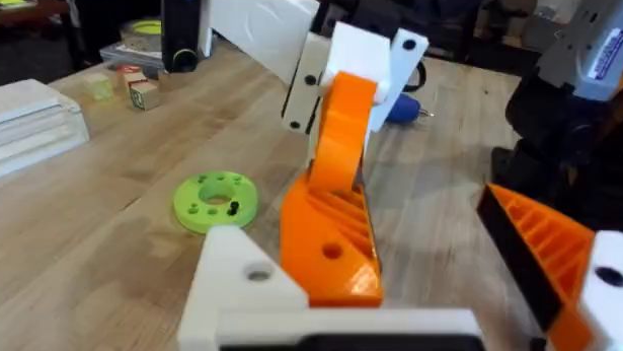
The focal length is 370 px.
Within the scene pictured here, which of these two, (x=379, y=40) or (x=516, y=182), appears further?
(x=516, y=182)

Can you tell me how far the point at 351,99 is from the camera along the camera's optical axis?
0.15 meters

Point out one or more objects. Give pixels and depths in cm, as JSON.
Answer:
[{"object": "holder", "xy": [215, 213], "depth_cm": 37.9}]

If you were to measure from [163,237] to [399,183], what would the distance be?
29.0 centimetres

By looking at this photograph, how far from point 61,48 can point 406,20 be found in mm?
3533

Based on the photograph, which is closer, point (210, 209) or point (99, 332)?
point (99, 332)

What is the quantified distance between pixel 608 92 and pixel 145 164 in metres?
0.51

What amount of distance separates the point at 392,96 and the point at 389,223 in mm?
209

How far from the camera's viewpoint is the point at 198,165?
0.46m

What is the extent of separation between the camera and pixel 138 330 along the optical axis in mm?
286

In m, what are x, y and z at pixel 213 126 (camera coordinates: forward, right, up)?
(0.545, -0.145, 0.073)

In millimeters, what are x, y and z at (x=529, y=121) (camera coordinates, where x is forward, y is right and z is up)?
(411, 241, 60)

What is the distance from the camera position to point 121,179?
0.43m

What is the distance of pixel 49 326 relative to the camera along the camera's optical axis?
0.28 meters

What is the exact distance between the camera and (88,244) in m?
0.35

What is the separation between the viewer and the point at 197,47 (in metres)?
0.31

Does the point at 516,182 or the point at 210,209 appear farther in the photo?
the point at 516,182

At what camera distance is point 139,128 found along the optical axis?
0.52 meters
